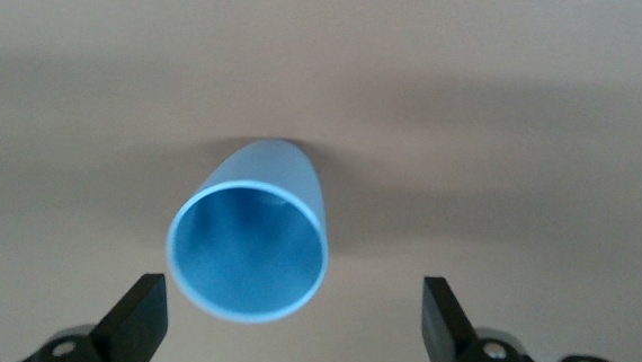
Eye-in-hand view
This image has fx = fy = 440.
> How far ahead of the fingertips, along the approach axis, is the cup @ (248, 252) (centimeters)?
Approx. 10.1 cm.
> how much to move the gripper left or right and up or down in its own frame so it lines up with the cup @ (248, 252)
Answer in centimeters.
3.7 cm left / 2.8 cm down.
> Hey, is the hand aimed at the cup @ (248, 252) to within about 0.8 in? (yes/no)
no
